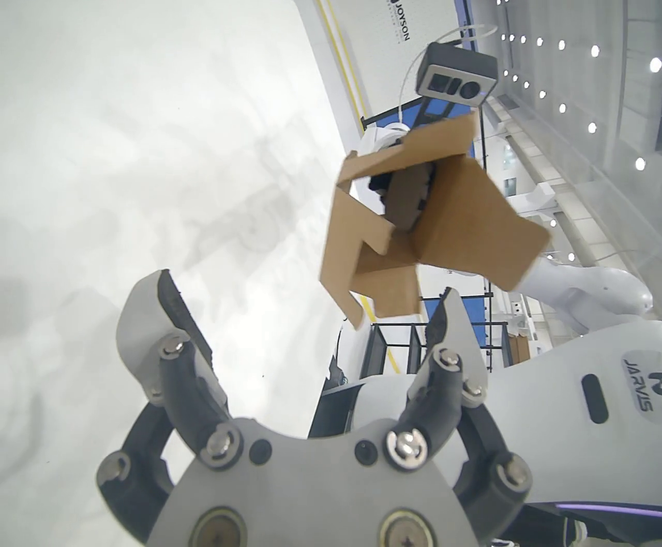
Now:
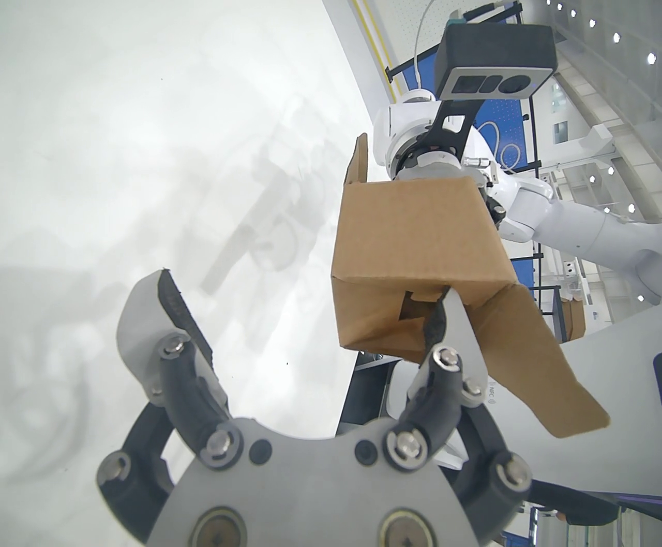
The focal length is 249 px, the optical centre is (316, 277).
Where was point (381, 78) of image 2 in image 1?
[357, 125]
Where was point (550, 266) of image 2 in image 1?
[499, 305]
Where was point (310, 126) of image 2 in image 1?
[298, 162]
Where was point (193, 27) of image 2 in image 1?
[208, 67]
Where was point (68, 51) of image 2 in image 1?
[100, 70]
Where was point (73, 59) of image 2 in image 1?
[104, 78]
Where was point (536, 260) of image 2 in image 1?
[486, 298]
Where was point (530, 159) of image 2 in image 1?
hidden
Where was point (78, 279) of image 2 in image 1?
[83, 275]
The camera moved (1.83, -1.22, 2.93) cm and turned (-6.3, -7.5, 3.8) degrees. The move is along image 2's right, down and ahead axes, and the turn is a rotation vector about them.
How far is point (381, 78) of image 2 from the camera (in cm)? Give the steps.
In image 1: (357, 125)
Lens distortion: too large to triangulate
Estimated depth ~ 238.8 cm
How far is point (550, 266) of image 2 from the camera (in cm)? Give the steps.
In image 1: (499, 305)
Lens distortion: too large to triangulate
Estimated depth ~ 342.6 cm
